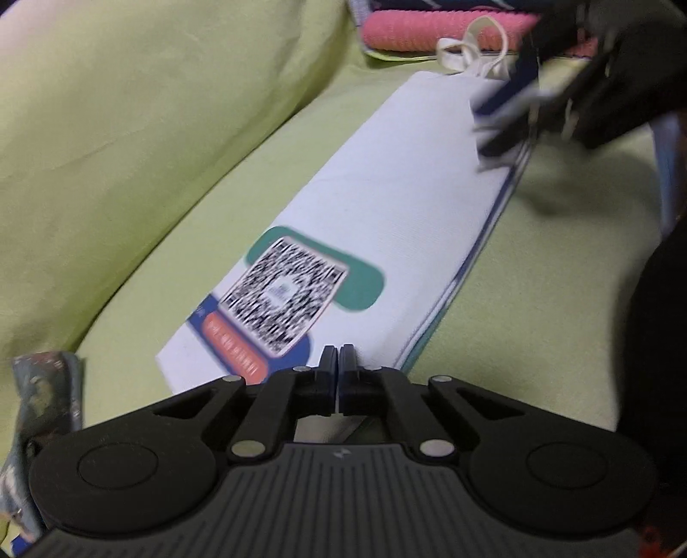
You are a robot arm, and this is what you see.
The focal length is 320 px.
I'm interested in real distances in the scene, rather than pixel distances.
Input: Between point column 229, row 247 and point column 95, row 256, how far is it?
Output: ~0.239 metres
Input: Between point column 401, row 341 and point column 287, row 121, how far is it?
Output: ~0.501 metres
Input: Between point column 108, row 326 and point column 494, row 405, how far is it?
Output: ~0.466 metres
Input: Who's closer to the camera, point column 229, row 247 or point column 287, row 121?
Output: point column 229, row 247
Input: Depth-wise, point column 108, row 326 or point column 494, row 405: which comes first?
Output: point column 494, row 405
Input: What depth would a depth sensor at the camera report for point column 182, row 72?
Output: ~0.349 metres
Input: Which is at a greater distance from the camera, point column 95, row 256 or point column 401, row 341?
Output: point column 95, row 256
